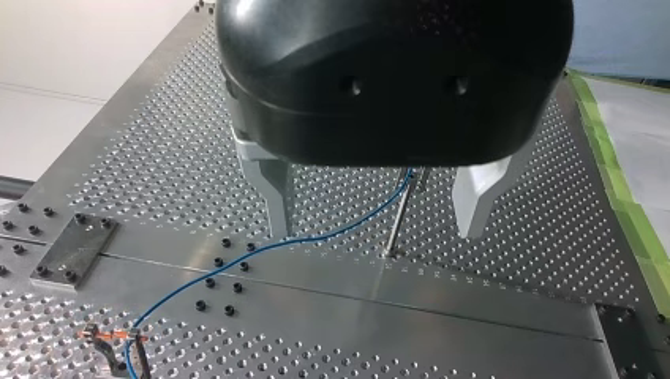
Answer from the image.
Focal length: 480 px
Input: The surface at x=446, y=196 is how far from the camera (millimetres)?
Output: around 689 millimetres
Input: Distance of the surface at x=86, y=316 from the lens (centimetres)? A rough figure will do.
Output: around 48 centimetres
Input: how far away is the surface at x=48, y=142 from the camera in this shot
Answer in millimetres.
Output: around 1701 millimetres
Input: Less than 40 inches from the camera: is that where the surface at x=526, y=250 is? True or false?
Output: true
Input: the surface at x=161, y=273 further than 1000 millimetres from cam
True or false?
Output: false
